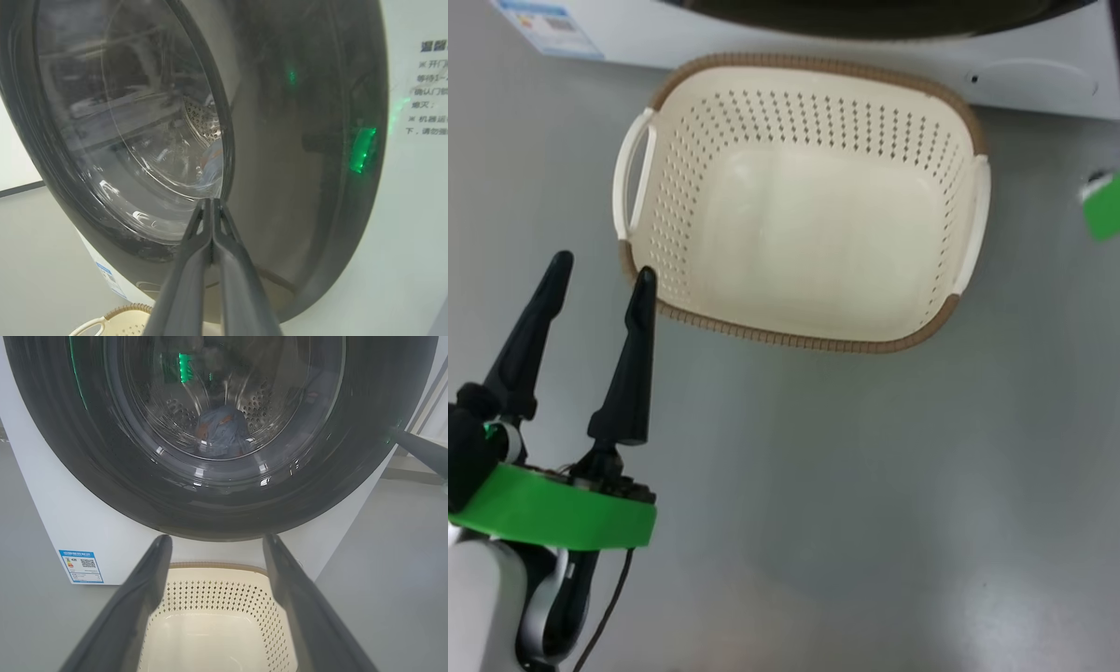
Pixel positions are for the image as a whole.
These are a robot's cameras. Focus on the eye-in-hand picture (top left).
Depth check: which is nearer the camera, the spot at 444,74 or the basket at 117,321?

the spot at 444,74

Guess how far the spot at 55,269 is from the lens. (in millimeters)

about 665 mm

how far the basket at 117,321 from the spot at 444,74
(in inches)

about 19.9 in

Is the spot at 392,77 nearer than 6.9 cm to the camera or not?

no

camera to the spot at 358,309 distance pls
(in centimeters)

about 17.5 cm

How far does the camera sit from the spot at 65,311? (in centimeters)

about 53.0 cm

